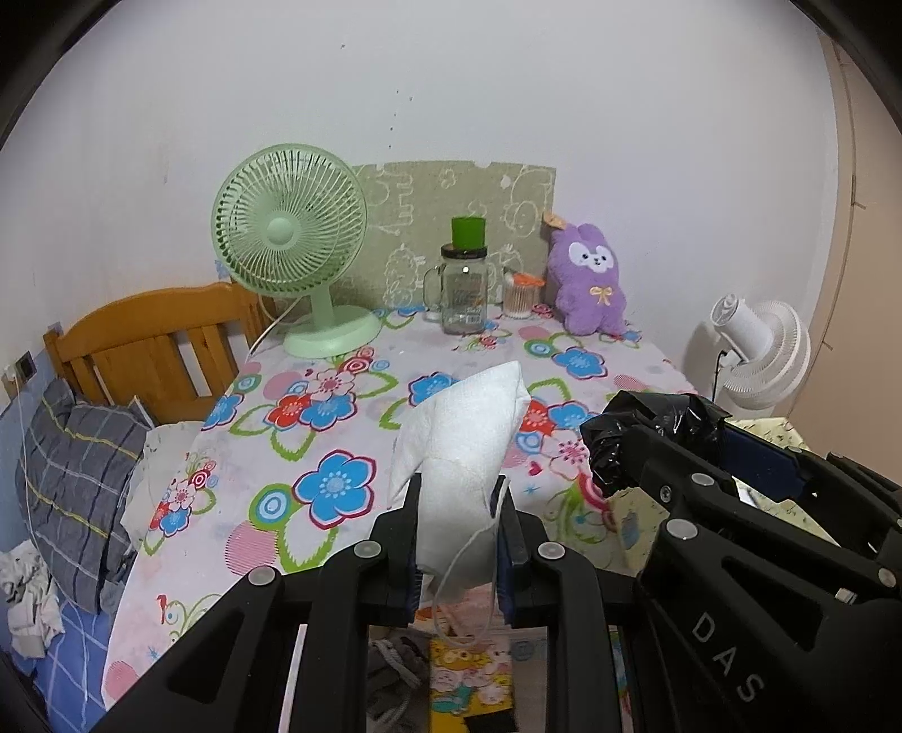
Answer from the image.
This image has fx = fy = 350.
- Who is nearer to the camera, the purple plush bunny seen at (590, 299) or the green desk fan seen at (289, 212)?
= green desk fan
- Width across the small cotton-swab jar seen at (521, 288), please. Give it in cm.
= 6.6
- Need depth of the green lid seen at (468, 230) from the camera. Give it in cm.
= 47.0
